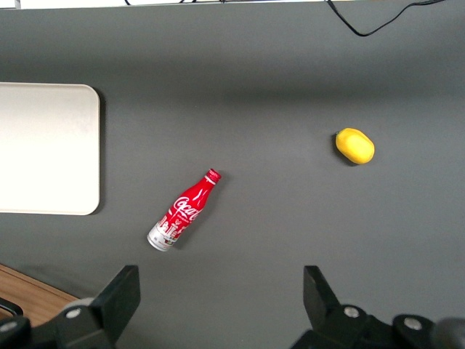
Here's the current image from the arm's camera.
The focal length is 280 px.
camera to the cabinet seen at (29, 299) distance pls
(a) 0.544 m (b) 1.908 m (c) 1.019 m
(a)
Estimate how far from the lens the red cola bottle seen at (183, 211) is.
(a) 1.037 m (b) 0.539 m
(b)
How wide is the red cola bottle seen at (183, 211), for grasping purposes?
(a) 0.028 m (b) 0.015 m (c) 0.098 m (d) 0.053 m
(d)
Compute the real length of the red cola bottle seen at (183, 211).
(a) 0.384 m (b) 0.193 m
(b)
